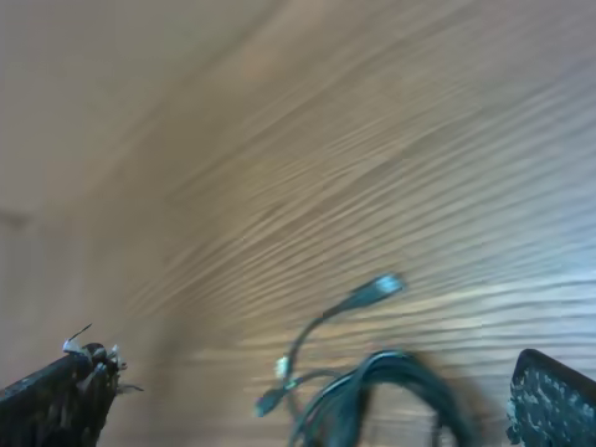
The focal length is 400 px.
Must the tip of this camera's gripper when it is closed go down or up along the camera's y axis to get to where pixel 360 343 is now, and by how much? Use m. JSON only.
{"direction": "down", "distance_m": 0.054}

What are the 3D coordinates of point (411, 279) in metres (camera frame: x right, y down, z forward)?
(0.080, 0.040, 0.280)

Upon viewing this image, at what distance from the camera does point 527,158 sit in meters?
0.24

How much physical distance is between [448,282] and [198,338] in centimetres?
27.7

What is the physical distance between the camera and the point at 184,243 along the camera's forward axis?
488mm

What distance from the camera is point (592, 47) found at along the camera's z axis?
23.1 cm

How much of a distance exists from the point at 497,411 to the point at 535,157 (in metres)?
0.15

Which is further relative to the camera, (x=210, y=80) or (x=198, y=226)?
(x=210, y=80)

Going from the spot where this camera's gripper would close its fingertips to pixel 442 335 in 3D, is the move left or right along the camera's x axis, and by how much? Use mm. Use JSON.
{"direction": "right", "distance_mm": 89}

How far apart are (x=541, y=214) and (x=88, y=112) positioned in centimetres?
63.3

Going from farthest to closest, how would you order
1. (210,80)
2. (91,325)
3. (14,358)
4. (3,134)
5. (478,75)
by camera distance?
(14,358) > (3,134) > (91,325) > (210,80) > (478,75)

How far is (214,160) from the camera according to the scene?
0.48 metres

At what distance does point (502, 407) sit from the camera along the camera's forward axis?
0.22m

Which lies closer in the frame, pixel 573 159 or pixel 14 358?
pixel 573 159

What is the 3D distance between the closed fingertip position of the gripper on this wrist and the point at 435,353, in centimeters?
19.0

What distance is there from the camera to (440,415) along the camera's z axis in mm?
246

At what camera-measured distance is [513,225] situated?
0.24 meters

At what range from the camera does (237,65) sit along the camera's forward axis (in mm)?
497

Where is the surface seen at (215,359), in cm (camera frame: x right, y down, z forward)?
(-8.1, 13.4, 40.3)

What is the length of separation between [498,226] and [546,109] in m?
0.08

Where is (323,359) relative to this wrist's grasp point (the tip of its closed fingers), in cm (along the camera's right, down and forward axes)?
(1.5, 7.2, 22.1)

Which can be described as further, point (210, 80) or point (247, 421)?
point (210, 80)

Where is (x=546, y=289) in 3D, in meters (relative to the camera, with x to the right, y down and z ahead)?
(0.142, 0.038, 0.221)

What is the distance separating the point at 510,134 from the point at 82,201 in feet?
2.39

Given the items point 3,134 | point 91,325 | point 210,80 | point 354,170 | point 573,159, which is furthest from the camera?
point 3,134

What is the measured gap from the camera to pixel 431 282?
269 mm

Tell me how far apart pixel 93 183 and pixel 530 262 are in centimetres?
71.8
